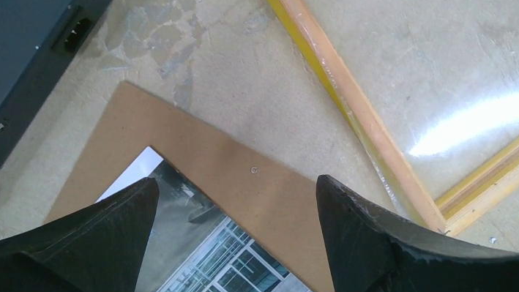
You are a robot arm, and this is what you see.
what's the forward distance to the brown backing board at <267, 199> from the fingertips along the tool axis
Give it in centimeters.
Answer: about 3.7 centimeters
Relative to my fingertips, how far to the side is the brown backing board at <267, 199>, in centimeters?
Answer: right: 1.8 centimeters
